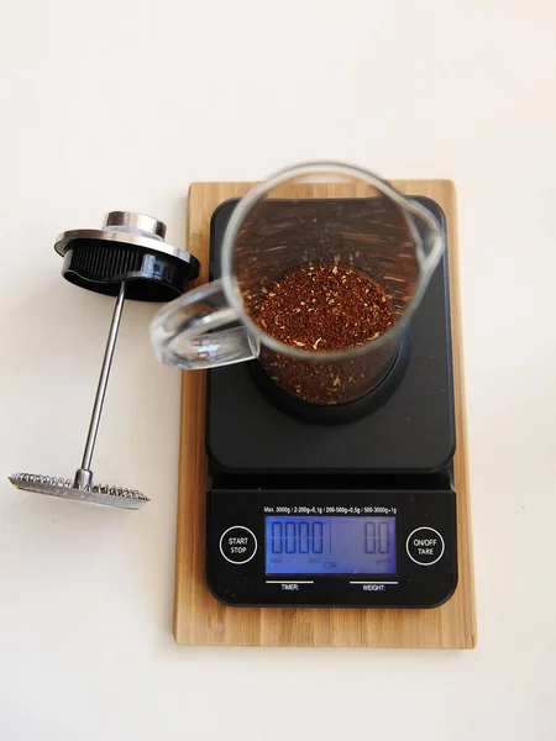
From this vantage point, how far off is the french press plunger lid? Give it in inches. Round it. Tell me briefly.
I'd estimate 21 in.
From this vantage point, how far off is the bamboo cutting board? Give it in inches. Round it. Tell me briefly.
I'd estimate 22 in.
From this vantage point, how far off is the digital kitchen scale? Give it in inches. Round it. Tell me briefly.
I'd estimate 21 in.
